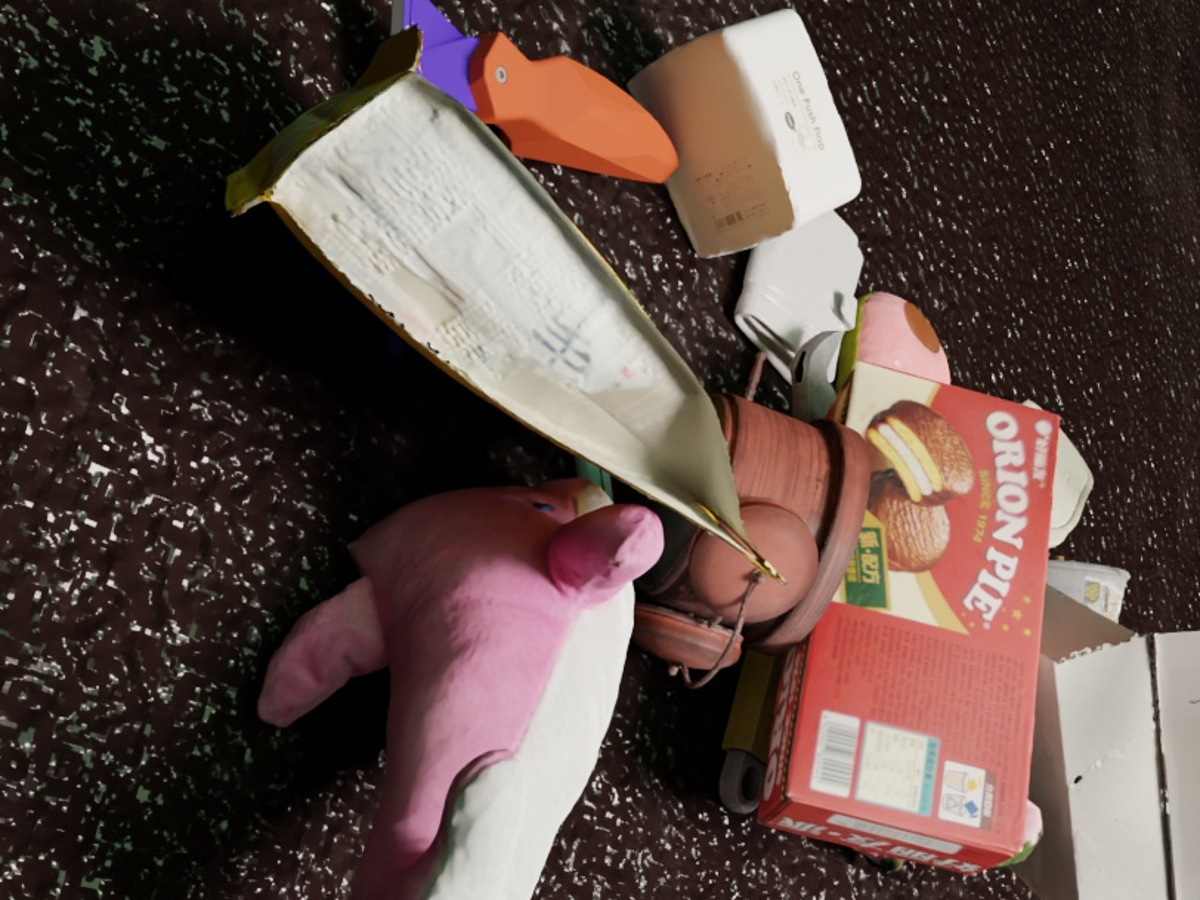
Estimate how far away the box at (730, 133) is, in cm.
74.6
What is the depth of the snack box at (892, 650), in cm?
66.9
